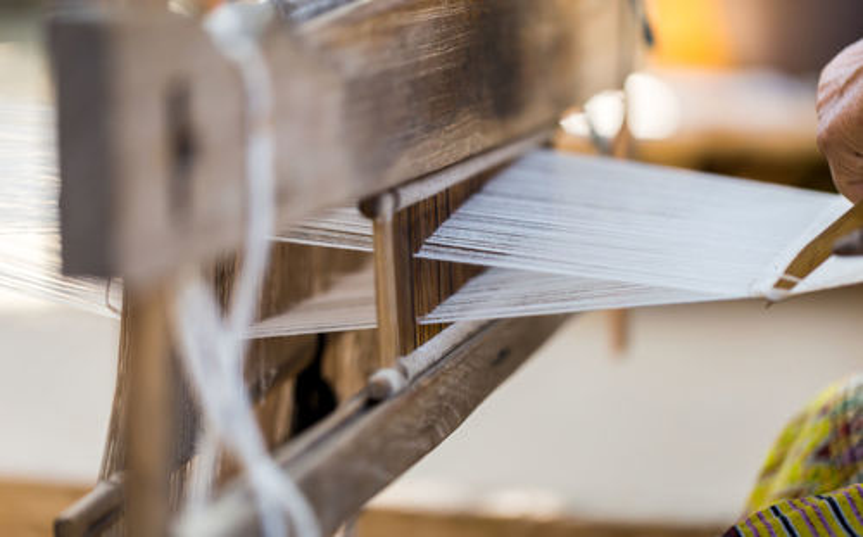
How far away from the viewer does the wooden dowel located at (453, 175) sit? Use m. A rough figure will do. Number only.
1.6

